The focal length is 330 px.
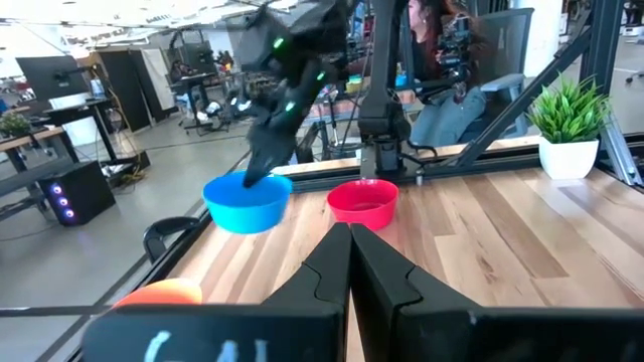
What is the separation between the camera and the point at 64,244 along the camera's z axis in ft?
8.878

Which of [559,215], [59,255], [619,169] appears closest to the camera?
[559,215]

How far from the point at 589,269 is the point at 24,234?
13.624 feet

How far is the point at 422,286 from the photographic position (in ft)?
0.212

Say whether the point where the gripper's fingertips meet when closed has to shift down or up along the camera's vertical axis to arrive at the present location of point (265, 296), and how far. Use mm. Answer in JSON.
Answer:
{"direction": "down", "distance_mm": 129}

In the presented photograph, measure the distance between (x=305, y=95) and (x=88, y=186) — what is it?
361.9 cm

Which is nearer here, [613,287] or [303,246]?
[613,287]

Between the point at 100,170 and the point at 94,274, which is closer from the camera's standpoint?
the point at 94,274

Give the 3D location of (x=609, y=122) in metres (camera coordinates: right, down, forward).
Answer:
(0.469, -0.101, 0.530)

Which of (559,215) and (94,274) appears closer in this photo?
(559,215)

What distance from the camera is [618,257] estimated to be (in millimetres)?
371

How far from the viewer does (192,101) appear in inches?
173.96

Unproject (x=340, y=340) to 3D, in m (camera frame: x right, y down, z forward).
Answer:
(0.002, 0.018, 0.037)

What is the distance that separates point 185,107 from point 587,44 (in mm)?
4605

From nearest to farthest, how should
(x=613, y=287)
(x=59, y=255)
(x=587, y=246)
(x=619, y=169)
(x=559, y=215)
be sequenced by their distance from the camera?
1. (x=613, y=287)
2. (x=587, y=246)
3. (x=559, y=215)
4. (x=619, y=169)
5. (x=59, y=255)

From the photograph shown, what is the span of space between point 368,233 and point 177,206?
3248 mm

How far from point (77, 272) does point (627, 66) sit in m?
5.305

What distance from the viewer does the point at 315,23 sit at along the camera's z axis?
1.433 feet

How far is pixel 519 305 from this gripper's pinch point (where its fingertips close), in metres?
0.318

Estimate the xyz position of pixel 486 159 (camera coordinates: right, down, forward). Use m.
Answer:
(0.326, -0.048, 0.652)

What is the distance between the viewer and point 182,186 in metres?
3.497

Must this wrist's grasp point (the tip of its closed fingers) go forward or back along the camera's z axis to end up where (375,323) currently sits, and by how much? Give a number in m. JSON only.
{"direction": "back", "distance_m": 0.036}

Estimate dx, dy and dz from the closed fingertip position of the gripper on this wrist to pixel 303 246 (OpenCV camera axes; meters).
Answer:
(-0.043, 0.081, 0.405)

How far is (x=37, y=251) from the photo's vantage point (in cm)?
267.1

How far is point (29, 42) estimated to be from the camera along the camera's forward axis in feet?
11.361

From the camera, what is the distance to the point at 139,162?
4.169m

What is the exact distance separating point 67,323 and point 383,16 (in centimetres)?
218.6
